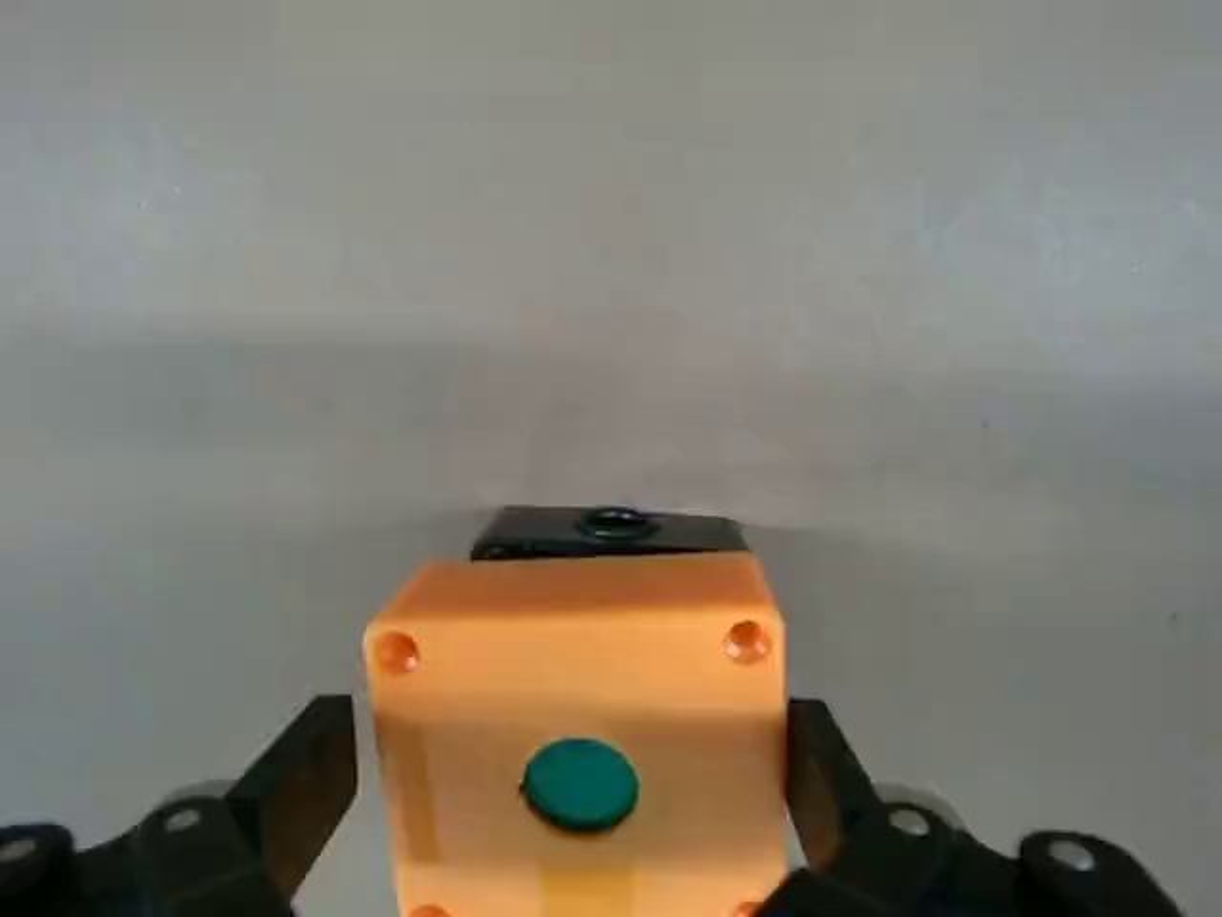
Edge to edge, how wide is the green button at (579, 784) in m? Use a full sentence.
The estimated width of the green button at (579, 784) is 0.02 meters.
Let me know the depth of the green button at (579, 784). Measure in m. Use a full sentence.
In this image, the depth of the green button at (579, 784) is roughly 0.13 meters.
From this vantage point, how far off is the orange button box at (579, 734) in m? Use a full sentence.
The z-distance from the camera to the orange button box at (579, 734) is 0.13 meters.
